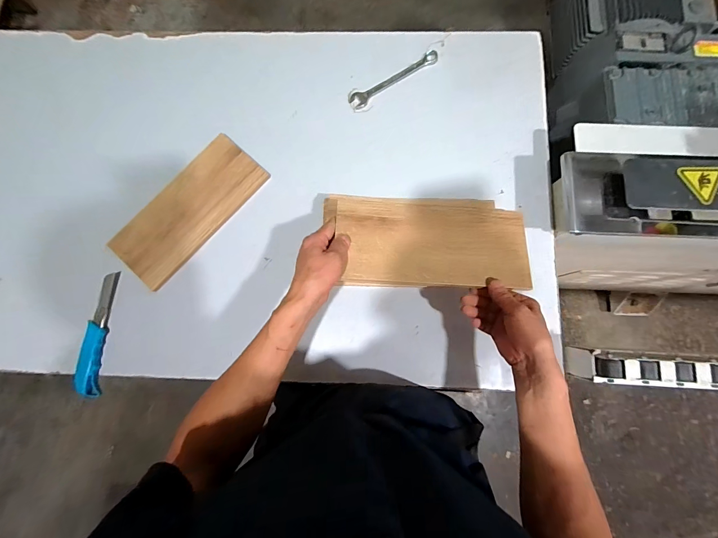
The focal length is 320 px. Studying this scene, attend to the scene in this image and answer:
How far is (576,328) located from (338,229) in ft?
4.44

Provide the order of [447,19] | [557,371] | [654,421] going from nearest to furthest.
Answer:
[557,371]
[654,421]
[447,19]

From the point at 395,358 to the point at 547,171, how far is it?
0.45 m

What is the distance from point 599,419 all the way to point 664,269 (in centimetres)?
85.3

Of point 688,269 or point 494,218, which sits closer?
point 494,218

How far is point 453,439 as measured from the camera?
42.6cm

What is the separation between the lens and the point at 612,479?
4.594 feet

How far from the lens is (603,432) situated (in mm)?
1381

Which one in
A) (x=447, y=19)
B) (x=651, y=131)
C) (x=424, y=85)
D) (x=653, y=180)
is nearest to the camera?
(x=653, y=180)

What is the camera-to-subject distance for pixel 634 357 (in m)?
0.47

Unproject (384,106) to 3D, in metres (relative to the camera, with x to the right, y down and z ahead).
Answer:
(0.052, -0.333, 0.650)

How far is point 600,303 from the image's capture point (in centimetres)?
139.9

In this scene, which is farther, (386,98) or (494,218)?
(386,98)

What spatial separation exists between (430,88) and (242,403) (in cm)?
66.1

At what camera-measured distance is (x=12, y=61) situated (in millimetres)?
694

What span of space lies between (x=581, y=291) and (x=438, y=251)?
1.26 metres

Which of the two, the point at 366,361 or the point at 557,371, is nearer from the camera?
the point at 557,371

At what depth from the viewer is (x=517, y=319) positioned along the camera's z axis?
429 millimetres

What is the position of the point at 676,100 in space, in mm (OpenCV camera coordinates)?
(563, -299, 564)

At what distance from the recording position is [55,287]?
0.71 metres

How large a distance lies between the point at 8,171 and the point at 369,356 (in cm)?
84.2

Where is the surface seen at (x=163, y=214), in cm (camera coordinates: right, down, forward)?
(-37.3, -10.4, 60.5)

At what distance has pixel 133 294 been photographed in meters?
0.59
